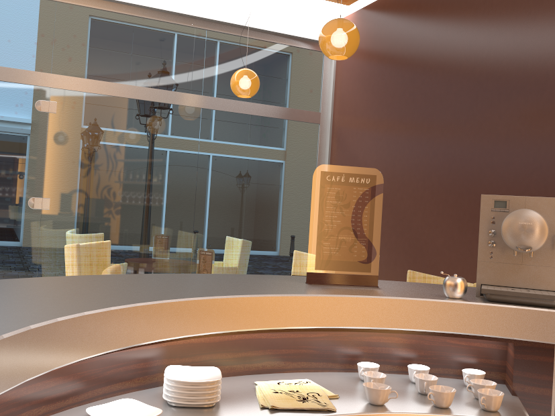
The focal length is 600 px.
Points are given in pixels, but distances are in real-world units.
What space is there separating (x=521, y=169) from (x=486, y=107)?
0.70 m

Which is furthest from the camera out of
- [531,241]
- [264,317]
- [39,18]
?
[39,18]

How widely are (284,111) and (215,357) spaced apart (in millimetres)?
5621

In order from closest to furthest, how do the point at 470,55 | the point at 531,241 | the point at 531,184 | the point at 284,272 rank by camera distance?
1. the point at 531,241
2. the point at 531,184
3. the point at 470,55
4. the point at 284,272

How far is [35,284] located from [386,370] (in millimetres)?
1162

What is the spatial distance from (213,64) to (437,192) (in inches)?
117

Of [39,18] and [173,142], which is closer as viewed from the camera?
[39,18]

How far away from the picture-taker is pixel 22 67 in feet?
19.4

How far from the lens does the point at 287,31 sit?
7100 mm

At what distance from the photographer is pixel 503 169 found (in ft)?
15.4

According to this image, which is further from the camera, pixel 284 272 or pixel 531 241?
pixel 284 272

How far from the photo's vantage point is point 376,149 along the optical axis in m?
6.48

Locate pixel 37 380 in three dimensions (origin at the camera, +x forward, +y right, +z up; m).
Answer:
(1.35, -0.55, -0.40)

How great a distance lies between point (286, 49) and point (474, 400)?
5.97m

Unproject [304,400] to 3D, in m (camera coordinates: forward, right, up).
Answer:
(1.62, 0.07, -0.52)

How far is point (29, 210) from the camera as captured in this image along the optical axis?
5.97m

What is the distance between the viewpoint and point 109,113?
20.7 feet

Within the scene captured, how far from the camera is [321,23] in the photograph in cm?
729

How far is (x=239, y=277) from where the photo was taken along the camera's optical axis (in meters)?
2.10

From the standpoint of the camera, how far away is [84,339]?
1.22 meters

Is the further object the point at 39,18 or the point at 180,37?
the point at 180,37

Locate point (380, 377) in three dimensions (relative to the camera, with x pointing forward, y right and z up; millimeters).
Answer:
(1826, 313, -514)

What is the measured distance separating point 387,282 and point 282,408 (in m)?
0.88
